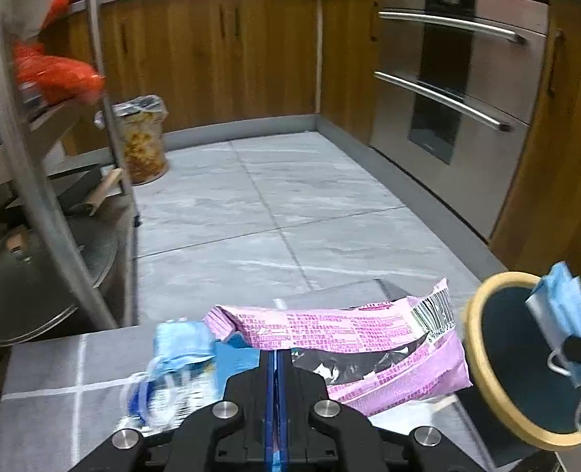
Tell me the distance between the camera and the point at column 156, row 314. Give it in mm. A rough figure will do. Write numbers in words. Six hundred thirty-nine millimetres.
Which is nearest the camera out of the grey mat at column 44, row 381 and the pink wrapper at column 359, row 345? The pink wrapper.
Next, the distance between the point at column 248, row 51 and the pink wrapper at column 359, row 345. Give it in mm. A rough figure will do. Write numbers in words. One thousand four hundred twenty-seven millimetres.
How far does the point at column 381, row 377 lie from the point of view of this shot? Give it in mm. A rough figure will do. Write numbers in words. One hundred eleven millimetres.
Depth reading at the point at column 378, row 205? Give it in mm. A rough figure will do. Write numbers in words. One thousand twenty-six millimetres.
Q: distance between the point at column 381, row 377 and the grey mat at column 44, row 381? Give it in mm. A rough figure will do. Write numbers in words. Three hundred seventy-one millimetres.
